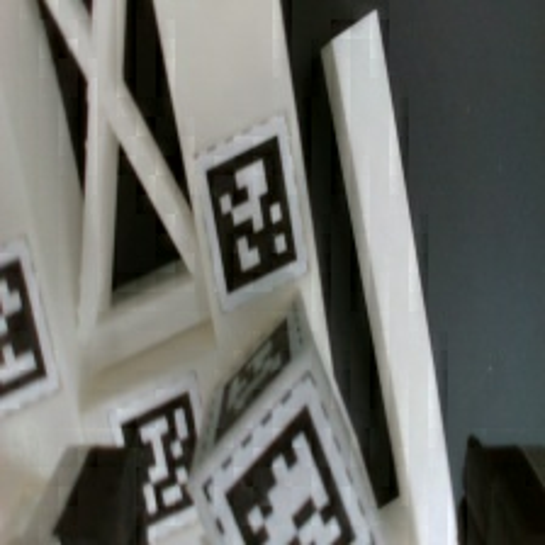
Question: By the rule that equal-sized things look smaller with distance, which of two equal-sized objects at these positions would seem smallest, the narrow white bar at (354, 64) or the block at (278, 463)?
Answer: the narrow white bar

Question: Which way would a fan aimed from the square tag at (251, 215) at the narrow white bar push the air, left or right as seen by the camera?
Answer: right

Question: Suppose the narrow white bar gets towed away from the square tag at (251, 215). Which side of the narrow white bar is at the front, right or left?
Answer: right

